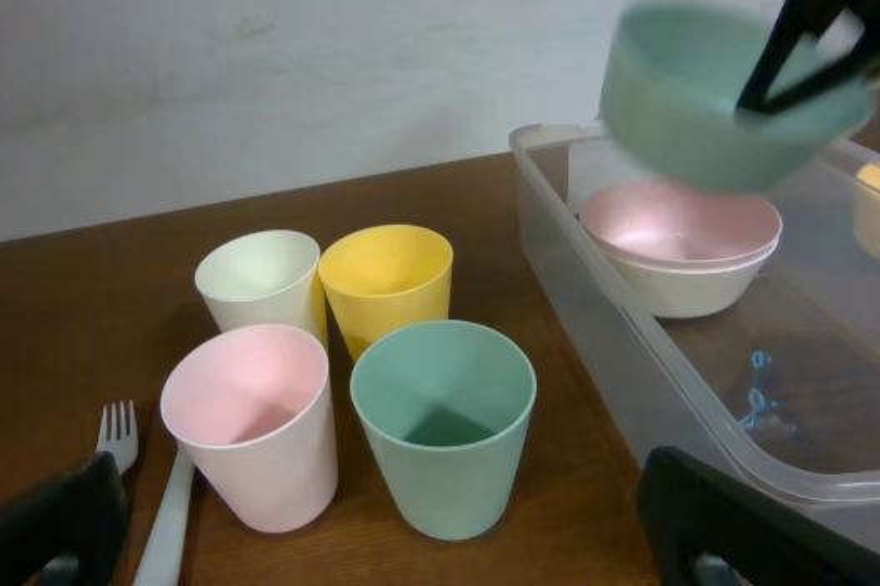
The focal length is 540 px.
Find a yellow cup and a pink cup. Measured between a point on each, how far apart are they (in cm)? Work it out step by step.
Yellow cup: pixel (389, 263), depth ≈ 34.6 cm
Pink cup: pixel (247, 417), depth ≈ 28.8 cm
Offset in the image plane ≈ 11.3 cm
Depth offset = 34.6 - 28.8 = 5.8 cm
Distance = sqrt(offset in the image plane^2 + depth offset^2) = sqrt(11.3^2 + 5.8^2) = 12.7 cm
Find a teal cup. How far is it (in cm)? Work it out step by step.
Pixel: (444, 375)
Edge pixels: (418, 325), (496, 520)
Size in pixels = sqrt((496 - 418)^2 + (520 - 325)^2) = 210 px
Actual size ≈ 9.7 cm
Depth = focal length * actual size / size in pixels = 540 * 9.7 / 210 = 24.9 cm
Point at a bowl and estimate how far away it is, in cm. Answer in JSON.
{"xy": [689, 44], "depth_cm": 29.7}
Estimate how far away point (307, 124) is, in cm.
57.7
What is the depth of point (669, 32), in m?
0.29
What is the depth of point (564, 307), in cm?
35.9
